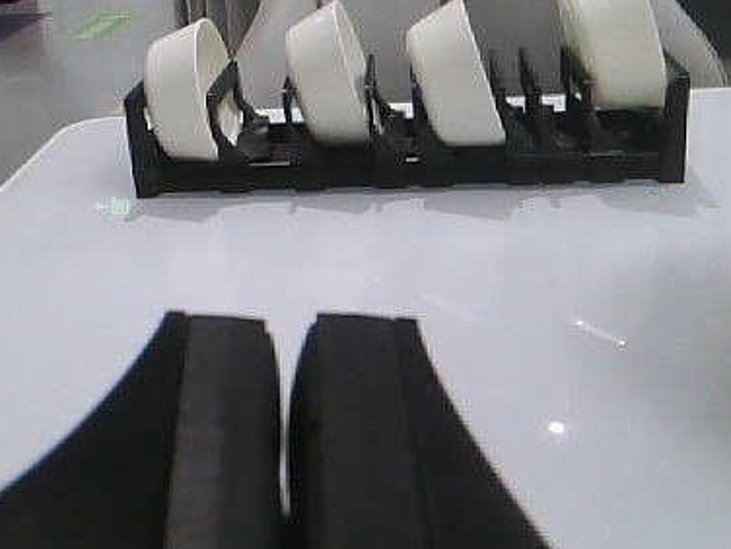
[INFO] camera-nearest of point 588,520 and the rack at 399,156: point 588,520
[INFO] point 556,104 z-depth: 880 mm
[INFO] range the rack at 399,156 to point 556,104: 239 mm
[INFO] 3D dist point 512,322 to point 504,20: 571 mm
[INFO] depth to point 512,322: 534 mm
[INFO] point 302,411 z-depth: 103 mm
